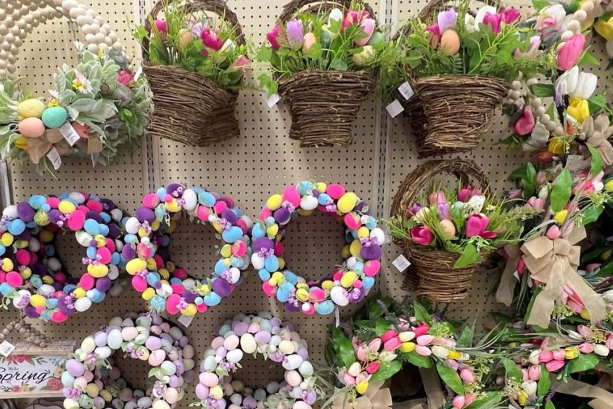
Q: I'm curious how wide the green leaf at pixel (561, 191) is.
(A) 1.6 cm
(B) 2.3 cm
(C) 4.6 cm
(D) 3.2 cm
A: C
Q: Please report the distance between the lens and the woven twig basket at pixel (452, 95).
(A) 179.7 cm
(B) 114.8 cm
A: B
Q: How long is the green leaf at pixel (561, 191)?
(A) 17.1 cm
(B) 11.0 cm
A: B
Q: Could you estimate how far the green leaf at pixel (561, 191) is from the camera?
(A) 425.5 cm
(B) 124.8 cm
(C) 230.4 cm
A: B
